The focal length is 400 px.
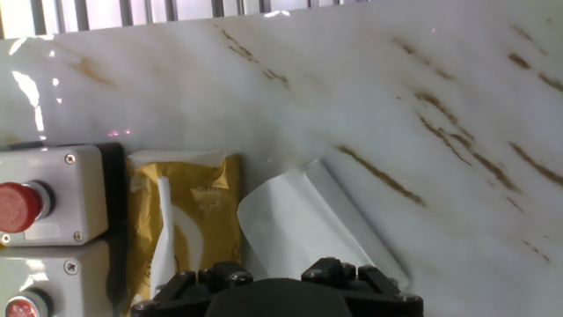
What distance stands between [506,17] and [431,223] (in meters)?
0.176

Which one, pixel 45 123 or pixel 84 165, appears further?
pixel 45 123

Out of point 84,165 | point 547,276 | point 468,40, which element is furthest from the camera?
point 547,276

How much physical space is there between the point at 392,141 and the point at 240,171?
0.435 ft

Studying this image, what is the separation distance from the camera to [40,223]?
29.2 centimetres

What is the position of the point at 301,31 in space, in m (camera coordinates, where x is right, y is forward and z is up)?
(0.014, 0.328, 0.102)

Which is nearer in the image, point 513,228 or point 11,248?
point 11,248

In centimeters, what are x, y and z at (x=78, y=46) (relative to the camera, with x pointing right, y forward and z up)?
(-17.7, 34.5, 9.4)

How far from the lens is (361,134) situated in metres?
0.336

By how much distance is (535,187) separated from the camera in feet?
1.086

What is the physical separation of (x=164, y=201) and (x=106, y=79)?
0.143 metres

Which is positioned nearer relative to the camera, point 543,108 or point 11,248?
point 11,248

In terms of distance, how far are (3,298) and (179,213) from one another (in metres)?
0.148

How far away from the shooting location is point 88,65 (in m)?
0.346

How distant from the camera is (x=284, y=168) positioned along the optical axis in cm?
34.6

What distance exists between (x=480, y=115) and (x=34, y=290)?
361 millimetres

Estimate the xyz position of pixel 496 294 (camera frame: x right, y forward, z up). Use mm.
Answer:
(185, 347, -121)

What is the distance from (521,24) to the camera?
31.3cm

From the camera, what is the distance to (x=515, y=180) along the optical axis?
0.332 metres

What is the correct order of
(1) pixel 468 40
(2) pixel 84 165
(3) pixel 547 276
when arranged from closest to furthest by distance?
1. (2) pixel 84 165
2. (1) pixel 468 40
3. (3) pixel 547 276

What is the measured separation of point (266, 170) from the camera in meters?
0.347

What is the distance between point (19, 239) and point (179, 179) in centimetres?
12.7

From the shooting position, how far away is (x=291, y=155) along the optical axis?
1.126 ft
